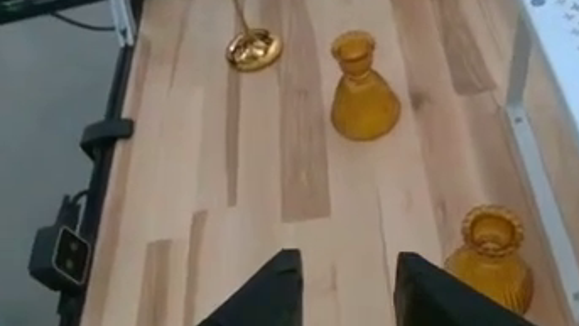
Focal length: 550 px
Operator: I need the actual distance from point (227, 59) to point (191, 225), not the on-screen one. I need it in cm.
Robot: 22.3 cm
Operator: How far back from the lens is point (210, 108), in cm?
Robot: 60.9 cm
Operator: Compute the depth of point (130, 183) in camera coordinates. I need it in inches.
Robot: 22.6 in
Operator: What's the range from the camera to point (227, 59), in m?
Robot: 0.652 m
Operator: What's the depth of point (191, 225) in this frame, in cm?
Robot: 52.3 cm
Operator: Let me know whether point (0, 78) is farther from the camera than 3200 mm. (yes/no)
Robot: no
